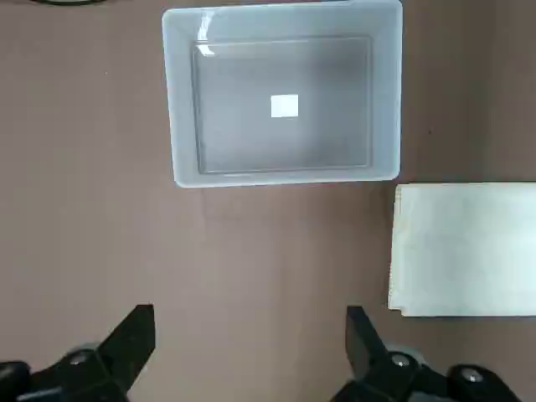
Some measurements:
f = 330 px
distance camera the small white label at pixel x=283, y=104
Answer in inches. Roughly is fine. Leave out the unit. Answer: 22
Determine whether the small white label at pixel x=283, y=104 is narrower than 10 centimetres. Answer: Yes
